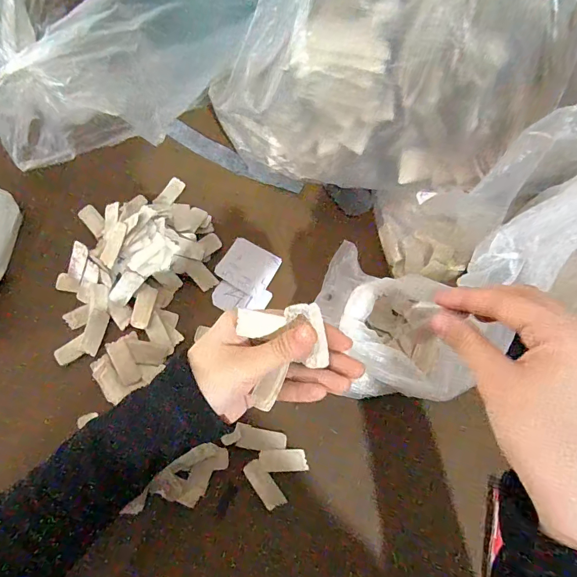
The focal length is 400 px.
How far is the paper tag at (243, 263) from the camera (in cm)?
40.2
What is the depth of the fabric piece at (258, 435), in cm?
34.7
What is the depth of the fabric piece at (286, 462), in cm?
34.3
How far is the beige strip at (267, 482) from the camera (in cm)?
33.8
